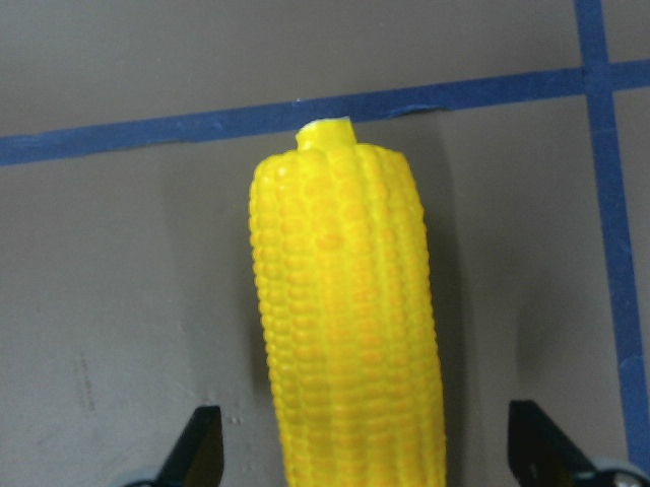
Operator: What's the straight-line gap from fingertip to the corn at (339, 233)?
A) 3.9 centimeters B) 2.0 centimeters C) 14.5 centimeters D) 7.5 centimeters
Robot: D)
